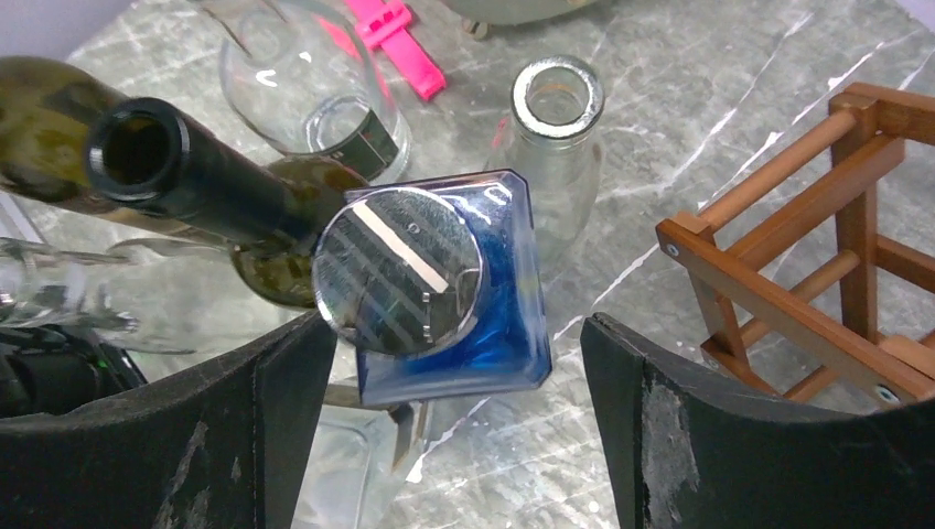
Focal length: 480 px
Approaching the wine bottle at [56, 99] to sweep it apart from the blue bottle at [427, 267]: come at it from the right or left, in camera terms?
Answer: Right.
If an object sitting exactly at the photo's centre swapped places with the wine bottle at [56, 99], which way would that object move, left or right?
Answer: Left.
If the blue bottle at [427, 267] and the wine bottle at [56, 99] swapped places, would the blue bottle at [427, 267] look smaller to the camera afterward?
Answer: Yes.
Scanning upward from the bottom edge of the image, which of the blue bottle at [427, 267] or the wine bottle at [56, 99] do you hit first?
Answer: The blue bottle.
